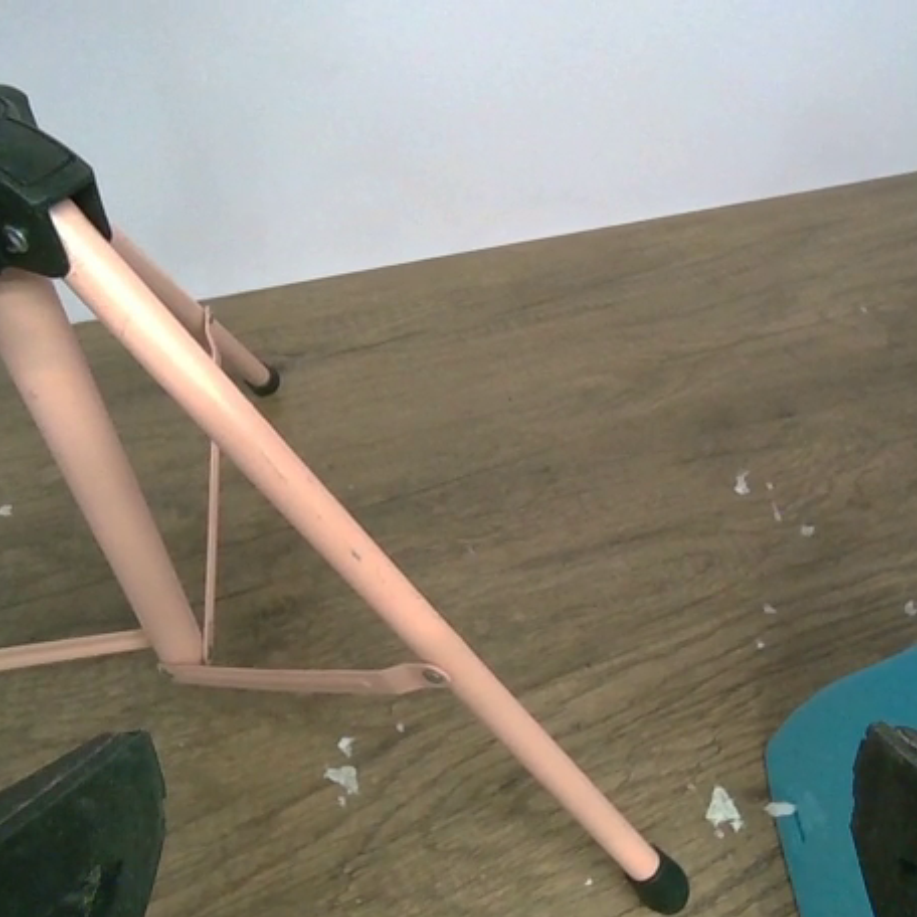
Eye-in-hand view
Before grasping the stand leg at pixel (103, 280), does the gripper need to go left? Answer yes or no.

yes

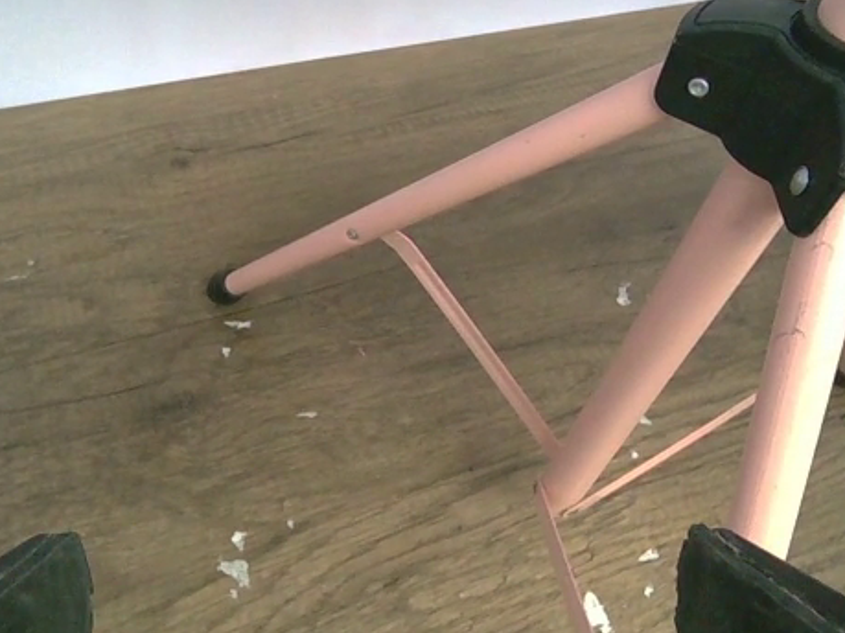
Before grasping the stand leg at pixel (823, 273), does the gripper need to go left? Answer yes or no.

no

